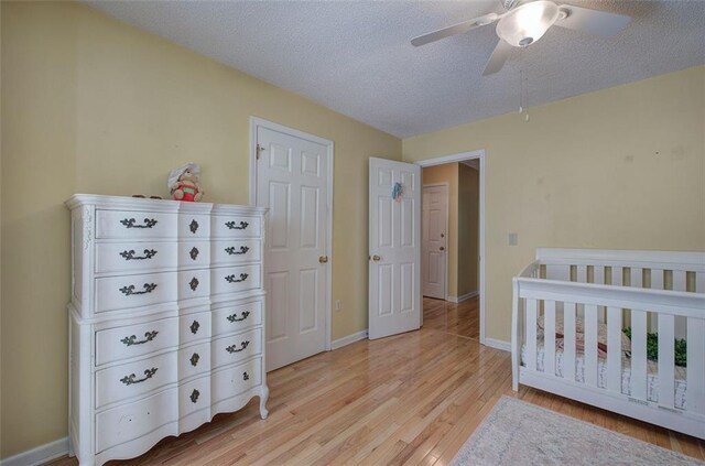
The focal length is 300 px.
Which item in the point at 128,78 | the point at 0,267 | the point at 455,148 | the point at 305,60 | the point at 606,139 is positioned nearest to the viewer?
the point at 0,267

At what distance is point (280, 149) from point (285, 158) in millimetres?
86

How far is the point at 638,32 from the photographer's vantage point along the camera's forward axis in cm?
180

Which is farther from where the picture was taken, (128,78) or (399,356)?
(399,356)

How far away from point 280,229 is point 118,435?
5.29 ft

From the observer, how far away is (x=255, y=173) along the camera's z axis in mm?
2396

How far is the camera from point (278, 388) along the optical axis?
226cm

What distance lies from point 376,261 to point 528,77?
6.92ft

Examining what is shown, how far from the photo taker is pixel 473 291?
5.36 meters

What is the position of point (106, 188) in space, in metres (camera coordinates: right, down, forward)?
(-1.40, -0.25, 1.71)

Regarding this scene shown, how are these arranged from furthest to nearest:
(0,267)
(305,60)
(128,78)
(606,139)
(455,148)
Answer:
(455,148)
(606,139)
(305,60)
(128,78)
(0,267)

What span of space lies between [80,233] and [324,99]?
2092mm

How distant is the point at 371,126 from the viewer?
3.42m

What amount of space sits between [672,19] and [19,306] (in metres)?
3.75

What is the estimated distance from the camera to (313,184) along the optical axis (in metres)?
2.82

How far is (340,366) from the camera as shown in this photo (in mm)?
2625

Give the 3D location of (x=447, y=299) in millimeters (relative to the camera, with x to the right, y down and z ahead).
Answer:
(1594, 1105, 5039)

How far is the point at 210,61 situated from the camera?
2.14 metres

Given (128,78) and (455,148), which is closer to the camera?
(128,78)

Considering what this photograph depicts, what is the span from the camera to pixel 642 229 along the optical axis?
7.75 ft

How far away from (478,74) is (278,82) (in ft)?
5.16

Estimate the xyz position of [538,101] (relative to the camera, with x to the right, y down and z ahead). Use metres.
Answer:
(1.70, -1.20, 2.77)

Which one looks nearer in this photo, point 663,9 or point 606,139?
point 663,9
